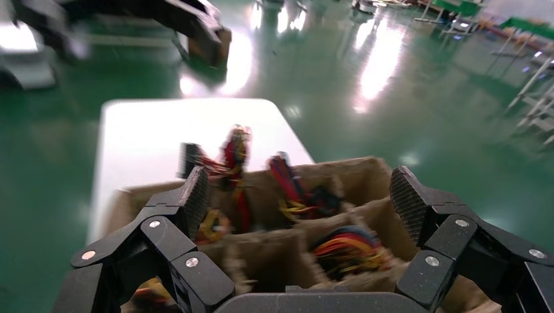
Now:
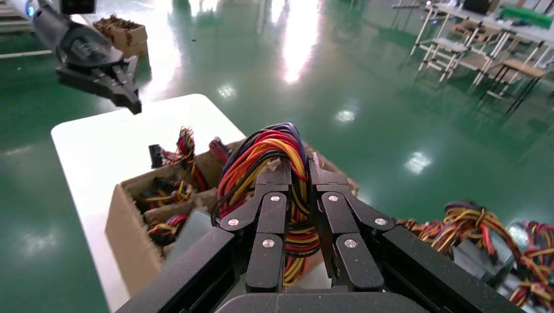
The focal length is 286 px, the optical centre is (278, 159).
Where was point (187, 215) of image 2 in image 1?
hidden
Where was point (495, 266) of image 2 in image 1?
out of view
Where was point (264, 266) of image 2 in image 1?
on the gripper
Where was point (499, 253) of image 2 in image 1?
out of view
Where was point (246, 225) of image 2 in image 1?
on the gripper
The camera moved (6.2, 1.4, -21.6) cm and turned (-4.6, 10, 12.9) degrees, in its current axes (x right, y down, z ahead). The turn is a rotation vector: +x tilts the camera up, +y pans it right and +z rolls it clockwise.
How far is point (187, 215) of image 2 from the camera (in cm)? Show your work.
Match in image 1: hidden, so can't triangulate
Depth by eye ≈ 52.5 cm
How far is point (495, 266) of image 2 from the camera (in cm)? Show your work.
Match in image 1: out of view, so can't triangulate
Depth by eye ≈ 45.0 cm
